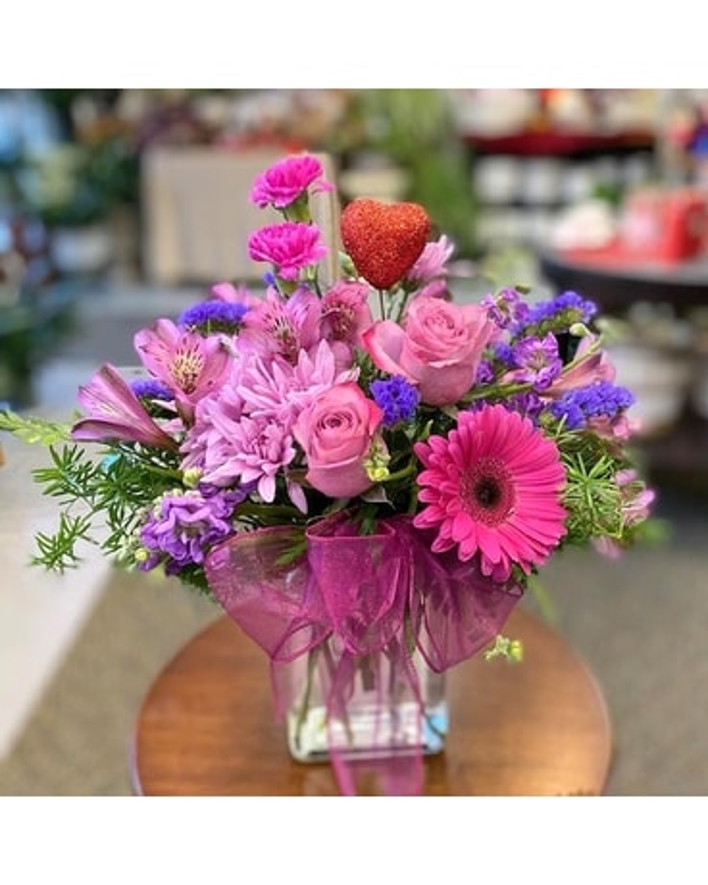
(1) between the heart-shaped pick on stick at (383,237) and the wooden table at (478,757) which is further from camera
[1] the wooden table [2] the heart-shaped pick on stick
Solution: [1] the wooden table
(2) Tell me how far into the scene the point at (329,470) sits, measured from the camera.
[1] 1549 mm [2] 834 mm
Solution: [2] 834 mm
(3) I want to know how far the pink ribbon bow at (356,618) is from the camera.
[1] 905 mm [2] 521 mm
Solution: [1] 905 mm
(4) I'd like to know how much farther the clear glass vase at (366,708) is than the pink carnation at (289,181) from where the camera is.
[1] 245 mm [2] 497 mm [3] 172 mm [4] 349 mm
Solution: [3] 172 mm
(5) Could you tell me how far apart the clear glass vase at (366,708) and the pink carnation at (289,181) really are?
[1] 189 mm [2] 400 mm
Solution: [2] 400 mm
